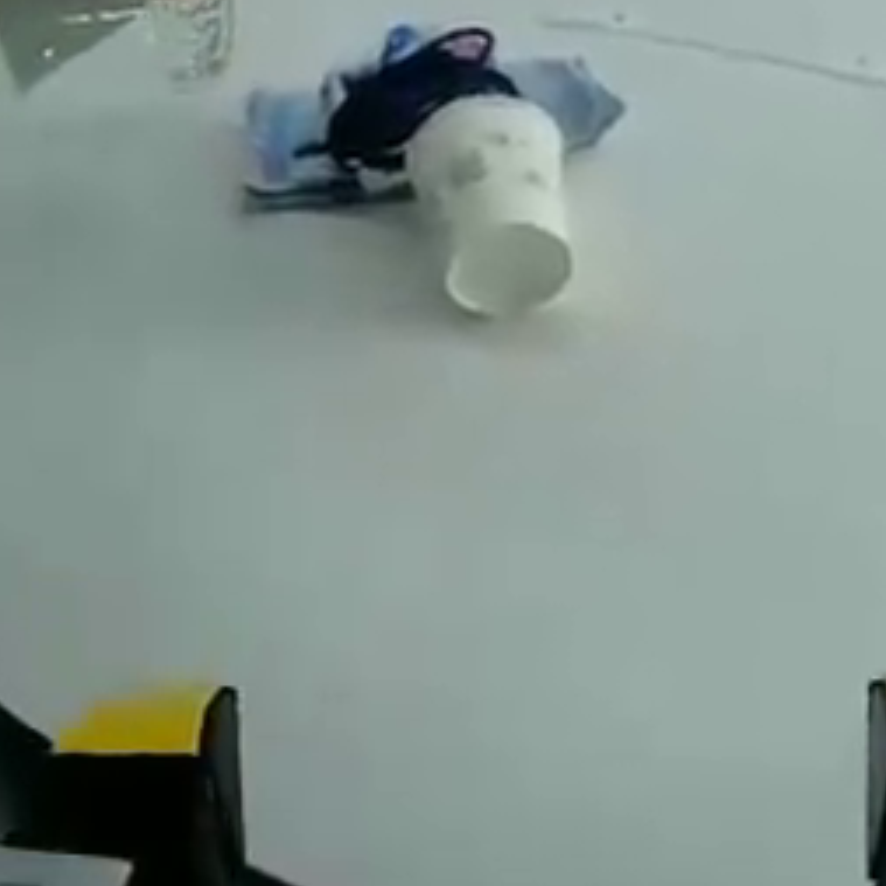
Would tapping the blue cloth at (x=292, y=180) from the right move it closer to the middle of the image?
no
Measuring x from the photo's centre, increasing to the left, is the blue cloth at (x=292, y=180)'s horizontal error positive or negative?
positive
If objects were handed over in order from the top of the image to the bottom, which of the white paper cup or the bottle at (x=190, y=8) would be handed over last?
the white paper cup
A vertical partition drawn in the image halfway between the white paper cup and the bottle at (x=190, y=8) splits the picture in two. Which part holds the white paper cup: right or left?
right
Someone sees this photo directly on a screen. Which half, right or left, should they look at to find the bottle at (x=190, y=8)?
left
